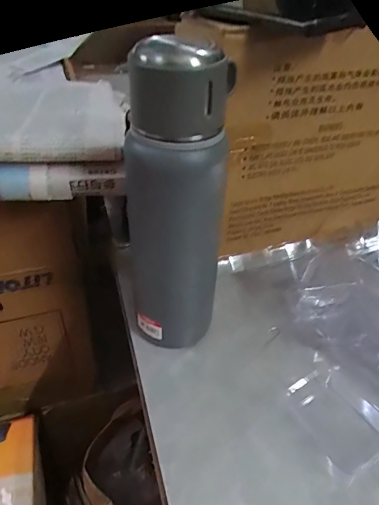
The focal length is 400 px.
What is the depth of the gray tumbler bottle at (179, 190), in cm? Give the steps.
Edge pixels: (181, 37), (173, 349)
Real size ~ 27.4 cm
Size in pixels = sqrt((181 - 173)**2 + (349 - 37)**2) = 312 px
Depth = focal length * real size / size in pixels = 400 * 27.4 / 312 = 35.1 cm
